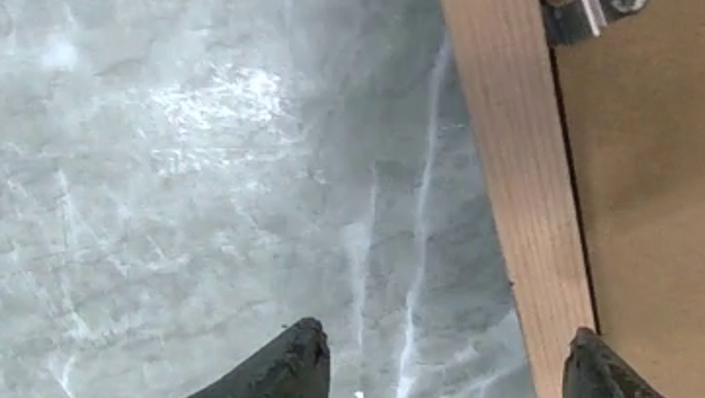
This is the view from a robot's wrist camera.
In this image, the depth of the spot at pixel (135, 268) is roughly 19.0 cm.
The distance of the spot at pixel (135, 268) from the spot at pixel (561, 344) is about 9.2 cm.
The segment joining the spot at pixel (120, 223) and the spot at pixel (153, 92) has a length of 3.2 cm.
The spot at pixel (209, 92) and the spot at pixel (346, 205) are 3.5 cm apart.
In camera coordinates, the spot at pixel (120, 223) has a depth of 18.3 cm.
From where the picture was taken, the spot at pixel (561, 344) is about 16.4 cm away.
